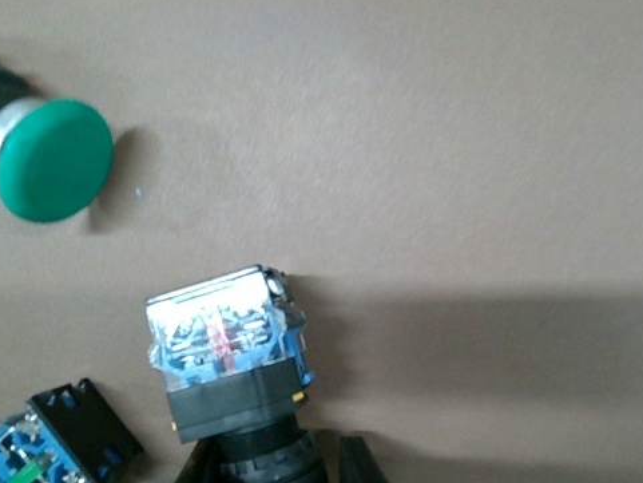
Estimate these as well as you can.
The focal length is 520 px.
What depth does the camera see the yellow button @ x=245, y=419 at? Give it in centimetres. approximately 12.5 cm
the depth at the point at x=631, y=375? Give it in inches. approximately 5.6 in
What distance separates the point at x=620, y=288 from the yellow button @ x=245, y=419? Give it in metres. approximately 0.108 m
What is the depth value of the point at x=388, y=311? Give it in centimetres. approximately 15.4 cm
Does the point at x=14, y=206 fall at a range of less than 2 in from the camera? no
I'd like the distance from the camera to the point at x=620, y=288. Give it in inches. approximately 5.6 in
